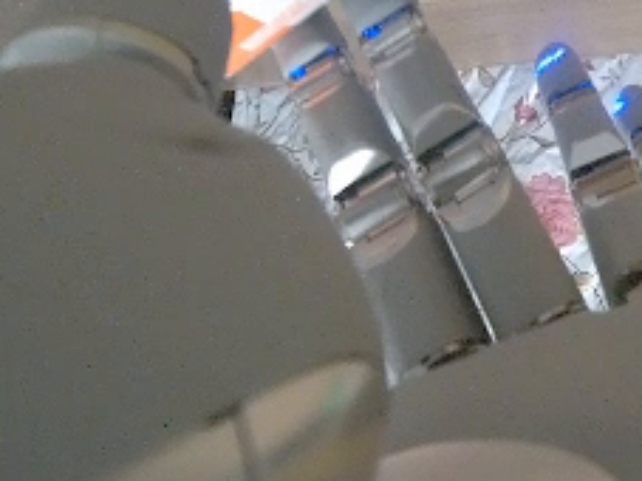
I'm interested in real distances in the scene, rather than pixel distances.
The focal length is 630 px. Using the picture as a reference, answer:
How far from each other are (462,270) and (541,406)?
0.054 metres

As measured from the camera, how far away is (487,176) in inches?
4.65

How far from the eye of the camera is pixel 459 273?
117 mm

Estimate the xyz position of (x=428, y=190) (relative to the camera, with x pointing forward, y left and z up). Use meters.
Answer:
(0.124, -0.021, 0.009)

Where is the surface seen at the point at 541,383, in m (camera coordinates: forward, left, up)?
(0.066, -0.023, -0.014)

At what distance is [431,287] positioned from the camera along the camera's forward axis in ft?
0.375

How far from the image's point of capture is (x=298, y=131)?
830mm

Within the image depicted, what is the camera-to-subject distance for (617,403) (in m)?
0.060

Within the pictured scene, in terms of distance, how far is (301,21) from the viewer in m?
0.147

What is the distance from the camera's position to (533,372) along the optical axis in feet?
0.222

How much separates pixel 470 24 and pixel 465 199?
0.406 metres

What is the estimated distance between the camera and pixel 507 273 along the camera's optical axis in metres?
0.109

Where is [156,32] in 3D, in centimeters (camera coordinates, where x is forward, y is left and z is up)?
(8.3, 1.8, 2.3)

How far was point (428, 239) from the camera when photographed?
120mm

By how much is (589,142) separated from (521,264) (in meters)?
0.034
